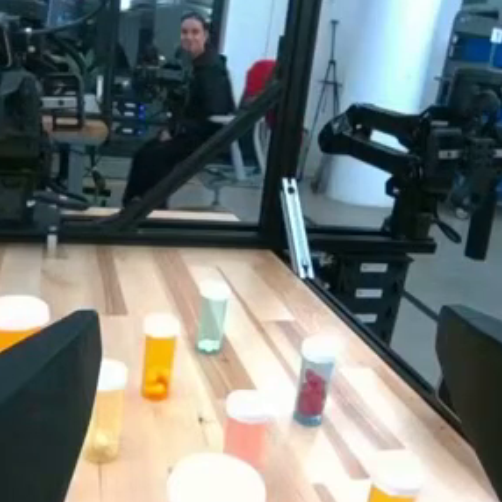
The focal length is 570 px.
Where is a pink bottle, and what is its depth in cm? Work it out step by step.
Pixel: (246, 404)
Endpoints: (225, 428), (267, 430)
Size in the image = √((267 - 225)² + (430 - 428)²) = 42 px
True size ≈ 2.5 cm
Depth = focal length · true size / size in the image = 570 · 2.5 / 42 = 33.9 cm
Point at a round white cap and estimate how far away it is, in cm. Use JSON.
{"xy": [11, 313], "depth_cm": 40.8}
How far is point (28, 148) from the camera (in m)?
0.693
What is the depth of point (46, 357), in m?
0.083
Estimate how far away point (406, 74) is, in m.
4.164
